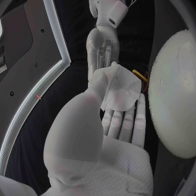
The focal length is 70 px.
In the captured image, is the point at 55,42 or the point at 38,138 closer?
the point at 38,138

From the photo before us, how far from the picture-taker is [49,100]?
866 millimetres

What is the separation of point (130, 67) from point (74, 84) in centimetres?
83.7

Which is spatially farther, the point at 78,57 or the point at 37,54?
the point at 78,57

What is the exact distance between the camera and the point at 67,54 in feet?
3.949

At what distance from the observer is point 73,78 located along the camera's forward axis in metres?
1.024

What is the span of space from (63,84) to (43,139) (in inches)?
29.07

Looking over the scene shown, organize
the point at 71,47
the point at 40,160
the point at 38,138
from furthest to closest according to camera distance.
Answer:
the point at 71,47
the point at 38,138
the point at 40,160

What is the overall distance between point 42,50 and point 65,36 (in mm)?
475

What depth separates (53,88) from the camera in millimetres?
1006

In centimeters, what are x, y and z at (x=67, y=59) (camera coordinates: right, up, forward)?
(-64.3, 66.5, 124.0)

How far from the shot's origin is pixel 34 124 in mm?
671

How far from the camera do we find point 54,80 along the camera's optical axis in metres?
1.124

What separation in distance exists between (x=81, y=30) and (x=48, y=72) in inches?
32.83

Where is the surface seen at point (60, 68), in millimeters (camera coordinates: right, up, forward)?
(-762, 498, 1181)

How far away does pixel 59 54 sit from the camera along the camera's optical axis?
3.546 feet

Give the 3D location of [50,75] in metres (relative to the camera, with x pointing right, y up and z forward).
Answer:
(-0.894, 0.365, 1.055)

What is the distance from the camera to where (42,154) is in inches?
17.82

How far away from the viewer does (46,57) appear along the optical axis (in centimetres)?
87.2

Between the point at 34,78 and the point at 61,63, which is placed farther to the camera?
the point at 61,63

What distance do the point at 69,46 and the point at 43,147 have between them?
141.7 centimetres

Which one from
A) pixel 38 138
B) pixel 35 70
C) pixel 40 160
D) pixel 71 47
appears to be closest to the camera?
pixel 40 160

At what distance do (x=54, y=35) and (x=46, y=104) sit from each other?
1009mm
